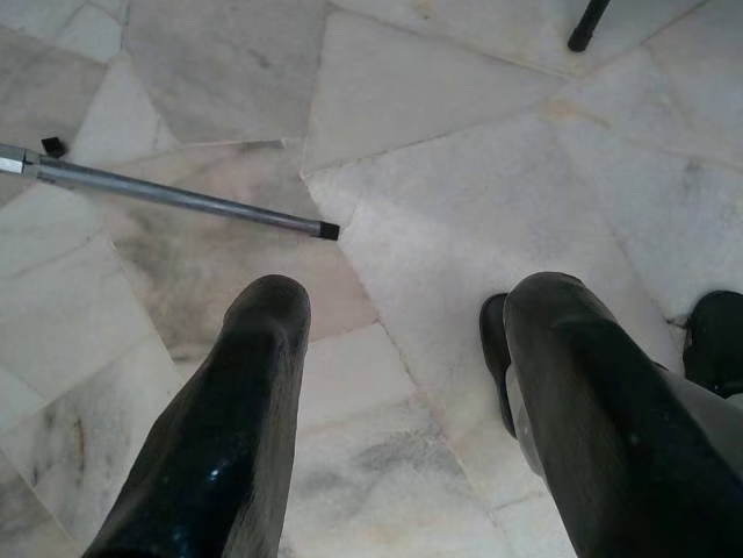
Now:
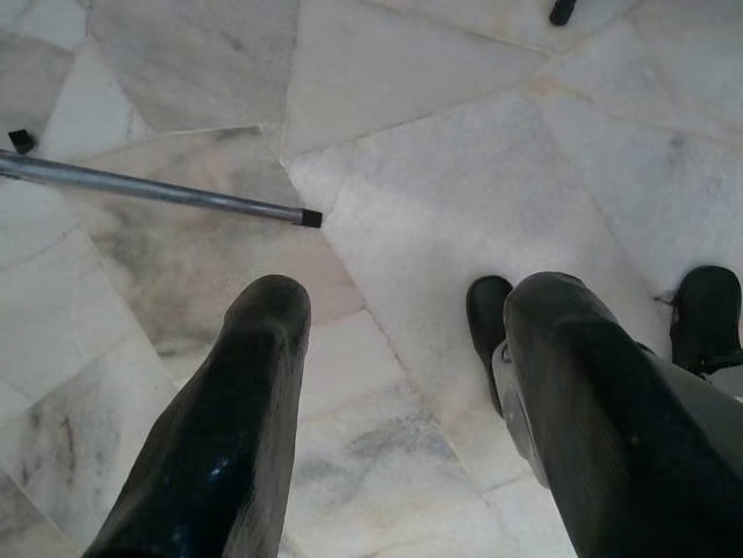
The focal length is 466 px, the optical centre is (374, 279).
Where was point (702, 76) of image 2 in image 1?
[718, 104]
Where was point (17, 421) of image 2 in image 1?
[32, 420]
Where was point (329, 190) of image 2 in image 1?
[347, 204]
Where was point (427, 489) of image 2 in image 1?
[434, 506]
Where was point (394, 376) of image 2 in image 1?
[404, 389]
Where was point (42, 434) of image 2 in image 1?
[55, 434]
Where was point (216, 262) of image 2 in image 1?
[234, 270]
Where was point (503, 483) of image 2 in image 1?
[510, 502]
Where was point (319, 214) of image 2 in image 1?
[336, 227]
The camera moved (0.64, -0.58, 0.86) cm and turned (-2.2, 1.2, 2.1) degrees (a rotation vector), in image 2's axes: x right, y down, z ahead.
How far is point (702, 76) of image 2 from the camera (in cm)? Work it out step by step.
Same point in image 1: (718, 104)
Lens distortion: small
Without the rotation = (718, 104) rotated by (2.2, -1.2, -2.1) degrees = (701, 74)
Disparity in y = 74 − 76 = -2 px, too small to triangulate
Depth ≈ 55.9 cm
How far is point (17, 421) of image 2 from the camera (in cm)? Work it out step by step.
Same point in image 1: (32, 420)
Lens distortion: too large to triangulate
Depth ≈ 68.1 cm
